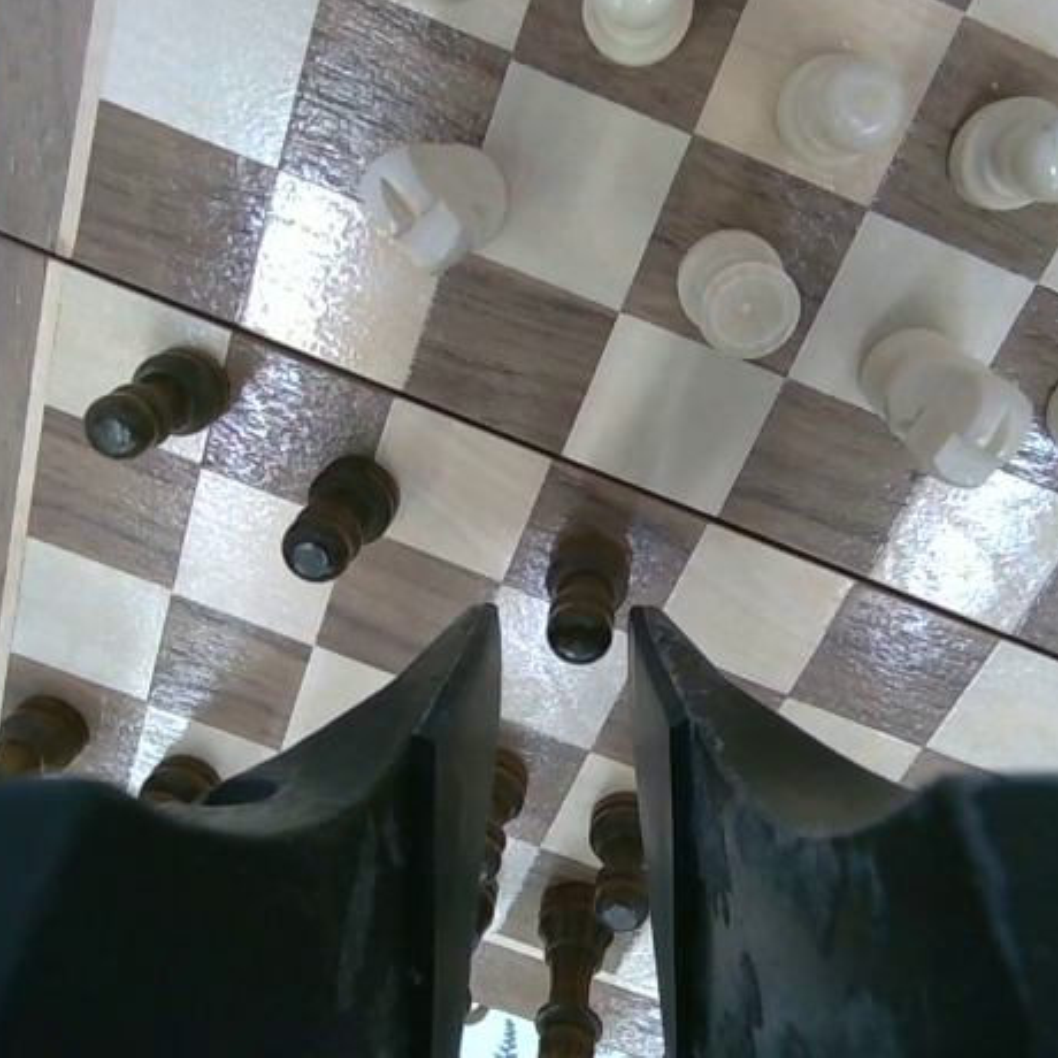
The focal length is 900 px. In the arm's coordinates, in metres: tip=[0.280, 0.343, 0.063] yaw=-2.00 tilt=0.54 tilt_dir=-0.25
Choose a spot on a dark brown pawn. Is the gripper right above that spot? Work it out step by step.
Dark brown pawn: at (587, 573)
Spot straight below the gripper: (557, 632)
Offset right in the picture ≈ 0.003 m
Offset up in the picture ≈ 0.005 m
Picture right, in the arm's axes = (cos(yaw), sin(yaw)) = (cos(-2.00), sin(-2.00)) = (-0.416, -0.909)
Picture up, in the arm's axes = (-sin(yaw), cos(yaw)) = (0.909, -0.416)
Move = offset right · picture right + offset up · picture up = 0.003 · (-0.416, -0.909) + 0.005 · (0.909, -0.416) = (0.003, -0.005) m
New position = tip + move = (0.280, 0.343) + (0.003, -0.005) = (0.283, 0.338) m
Length of the move = √(0.003² + (-0.005)²) = 0.006 m
Lined up (within 0.02 m)? 0.006 < 0.02, so yes
